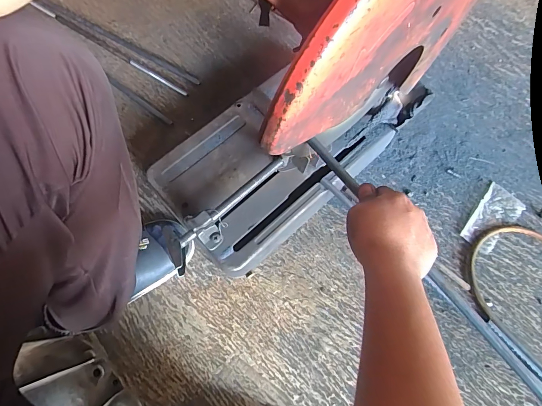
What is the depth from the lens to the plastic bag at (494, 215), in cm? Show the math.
Edges: (507, 190), (469, 242)
Physical span across the view ~ 13.0 cm
Apparent span = sqrt((507 - 469)**2 + (242 - 190)**2) = 64 px
Focal length ~ 340 px
Distance = focal length * physical span / apparent span = 340 * 13.0 / 64 = 69.1 cm
